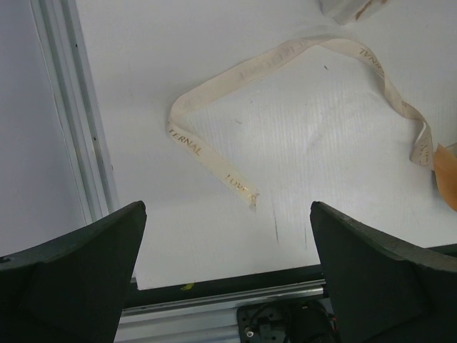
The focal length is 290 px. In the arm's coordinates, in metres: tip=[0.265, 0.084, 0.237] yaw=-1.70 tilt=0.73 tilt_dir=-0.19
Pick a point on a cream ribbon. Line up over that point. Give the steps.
Cream ribbon: at (253, 69)
Going straight down, the gripper lands at: (224, 161)
Gap right in the picture ≈ 0.036 m
Gap up in the picture ≈ 0.114 m
Picture right, in the arm's axes = (cos(yaw), sin(yaw)) = (cos(-1.70), sin(-1.70)) = (-0.129, -0.992)
Picture up, in the arm's axes = (-sin(yaw), cos(yaw)) = (0.992, -0.129)
Move = gap right * picture right + gap up * picture up = 0.036 * (-0.129, -0.992) + 0.114 * (0.992, -0.129) = (0.108, -0.050) m
New position = tip + move = (0.265, 0.084) + (0.108, -0.050) = (0.373, 0.034) m
Length of the move = sqrt(0.108^2 + (-0.050)^2) = 0.119 m
Lined up before moving (within 0.02 m)? 0.119 >= 0.02, so no
